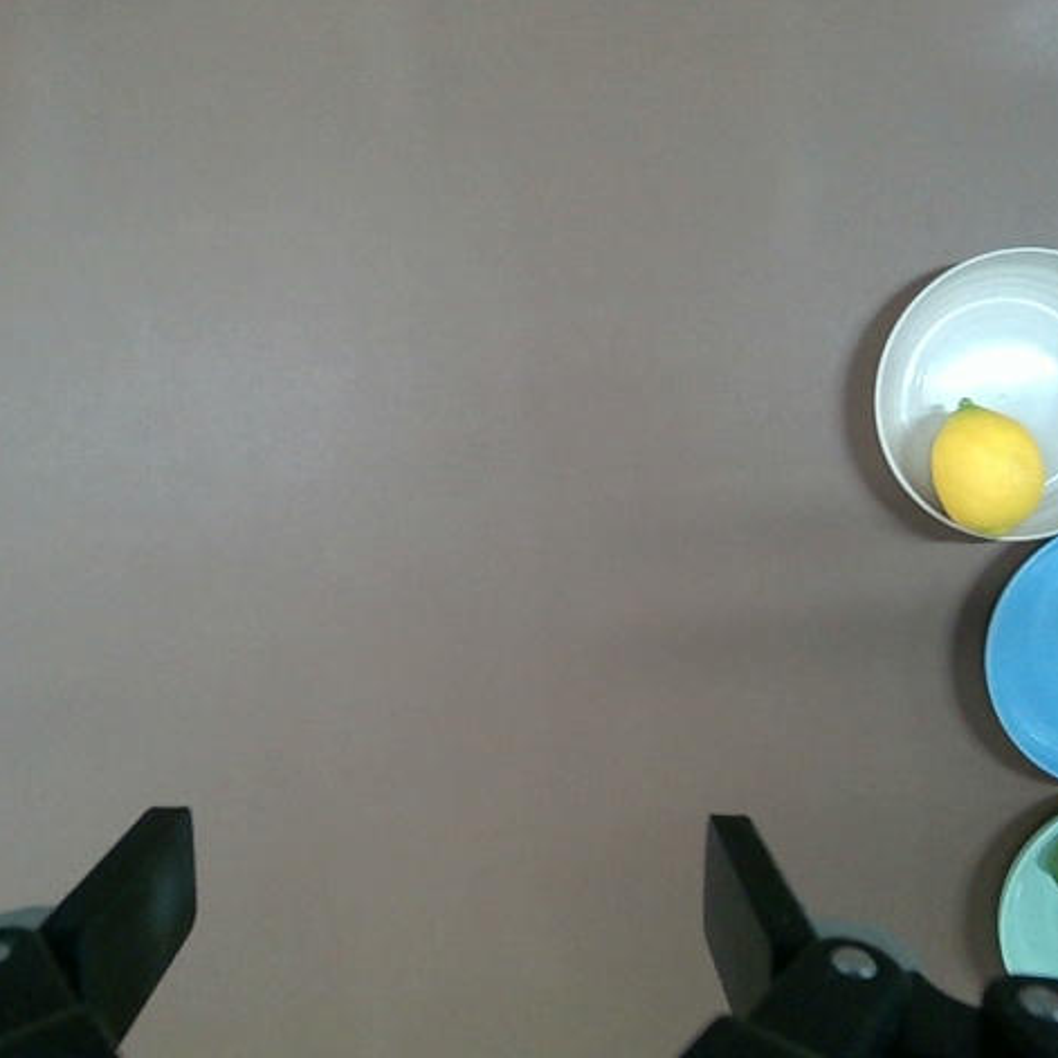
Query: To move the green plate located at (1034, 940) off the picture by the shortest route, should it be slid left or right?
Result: right
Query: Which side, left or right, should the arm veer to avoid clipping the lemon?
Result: left
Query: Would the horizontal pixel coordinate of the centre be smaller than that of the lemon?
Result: yes
